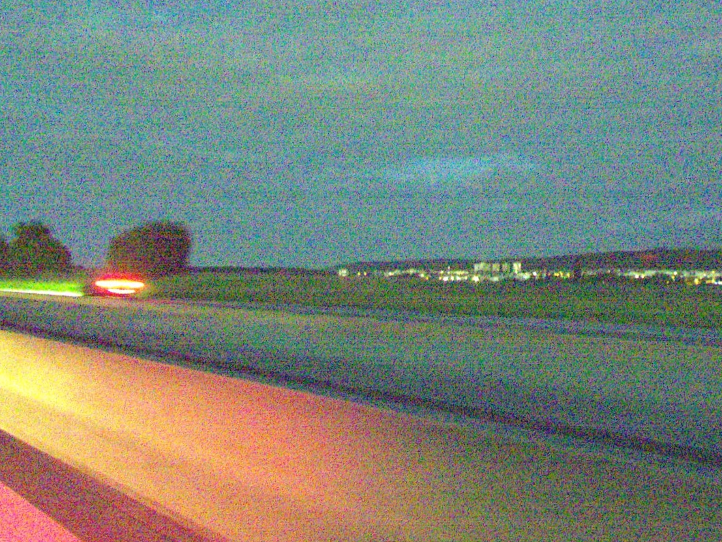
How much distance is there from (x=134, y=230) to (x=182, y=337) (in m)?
53.7

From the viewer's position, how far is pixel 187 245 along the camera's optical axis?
59.7 metres

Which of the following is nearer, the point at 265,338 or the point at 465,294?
the point at 265,338

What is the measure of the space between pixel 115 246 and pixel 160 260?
842 centimetres

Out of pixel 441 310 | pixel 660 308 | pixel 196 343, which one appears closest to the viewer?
pixel 196 343

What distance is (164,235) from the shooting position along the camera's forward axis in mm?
58676

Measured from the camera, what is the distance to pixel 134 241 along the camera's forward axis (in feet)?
206

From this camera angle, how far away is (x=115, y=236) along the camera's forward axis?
65.0 meters

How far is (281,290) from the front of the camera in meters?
40.8

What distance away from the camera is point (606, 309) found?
25.5 m

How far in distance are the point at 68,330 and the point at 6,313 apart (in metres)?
4.74

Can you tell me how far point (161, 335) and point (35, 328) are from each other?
5.95 m

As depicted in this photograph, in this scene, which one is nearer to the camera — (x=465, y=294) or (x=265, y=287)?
(x=465, y=294)

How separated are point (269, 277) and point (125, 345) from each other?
134 ft

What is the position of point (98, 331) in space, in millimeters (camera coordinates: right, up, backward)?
(-5035, -1135, -13509)

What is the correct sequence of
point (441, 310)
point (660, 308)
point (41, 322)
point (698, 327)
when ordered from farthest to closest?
point (441, 310)
point (660, 308)
point (698, 327)
point (41, 322)

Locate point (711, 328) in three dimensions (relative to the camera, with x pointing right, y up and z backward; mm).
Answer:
(10926, -1750, -19136)

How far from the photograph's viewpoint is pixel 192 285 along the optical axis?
168 feet

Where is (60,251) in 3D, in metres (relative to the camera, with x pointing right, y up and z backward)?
(-34.93, 2.34, -81.85)

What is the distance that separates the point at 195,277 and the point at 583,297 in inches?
1482

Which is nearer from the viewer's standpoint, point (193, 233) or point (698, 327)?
point (698, 327)

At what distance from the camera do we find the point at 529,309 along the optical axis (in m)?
26.2

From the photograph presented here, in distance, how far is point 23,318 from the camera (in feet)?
55.8
